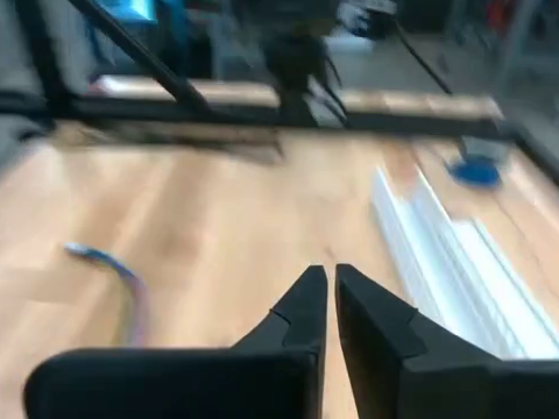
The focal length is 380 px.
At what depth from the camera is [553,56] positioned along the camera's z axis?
2764mm

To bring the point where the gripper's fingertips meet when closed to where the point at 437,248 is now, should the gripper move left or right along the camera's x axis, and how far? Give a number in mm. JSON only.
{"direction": "right", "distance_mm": 146}

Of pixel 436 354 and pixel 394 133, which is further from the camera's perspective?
pixel 394 133

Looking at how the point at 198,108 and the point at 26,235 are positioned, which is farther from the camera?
the point at 198,108

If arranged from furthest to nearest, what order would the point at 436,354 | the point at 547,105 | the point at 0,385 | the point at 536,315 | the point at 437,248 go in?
the point at 547,105 → the point at 437,248 → the point at 536,315 → the point at 0,385 → the point at 436,354

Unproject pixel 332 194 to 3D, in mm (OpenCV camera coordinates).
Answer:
(65, -18, 463)

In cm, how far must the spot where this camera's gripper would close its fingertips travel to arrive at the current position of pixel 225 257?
27.5

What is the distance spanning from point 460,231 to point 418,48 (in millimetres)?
3805

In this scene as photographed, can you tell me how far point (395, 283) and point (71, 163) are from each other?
42.7cm

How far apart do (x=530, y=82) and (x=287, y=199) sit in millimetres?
3672

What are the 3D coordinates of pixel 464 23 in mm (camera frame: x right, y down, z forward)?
(1818, -1830, 3635)

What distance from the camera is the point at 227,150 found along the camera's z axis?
538 millimetres

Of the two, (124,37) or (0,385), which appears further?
(124,37)

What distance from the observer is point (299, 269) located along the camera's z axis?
36.4cm

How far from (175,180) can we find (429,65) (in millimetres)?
3376

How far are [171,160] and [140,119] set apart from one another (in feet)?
0.42

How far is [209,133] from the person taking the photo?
57.3 centimetres

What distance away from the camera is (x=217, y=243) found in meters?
0.39

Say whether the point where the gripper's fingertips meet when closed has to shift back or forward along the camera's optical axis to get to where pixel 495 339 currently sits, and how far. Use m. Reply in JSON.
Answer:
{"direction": "forward", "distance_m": 0.176}

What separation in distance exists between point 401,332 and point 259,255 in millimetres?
315

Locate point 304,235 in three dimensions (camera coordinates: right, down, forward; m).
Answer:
(0.027, 0.028, 0.403)

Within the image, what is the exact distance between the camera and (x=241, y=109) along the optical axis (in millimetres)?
605

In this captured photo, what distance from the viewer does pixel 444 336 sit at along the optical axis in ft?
0.21

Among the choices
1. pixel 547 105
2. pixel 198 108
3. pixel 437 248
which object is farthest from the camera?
pixel 547 105

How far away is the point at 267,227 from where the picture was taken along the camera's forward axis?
0.41m

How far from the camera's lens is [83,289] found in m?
0.34

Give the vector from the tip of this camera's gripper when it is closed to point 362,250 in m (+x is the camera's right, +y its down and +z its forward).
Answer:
(0.071, 0.024, 0.279)
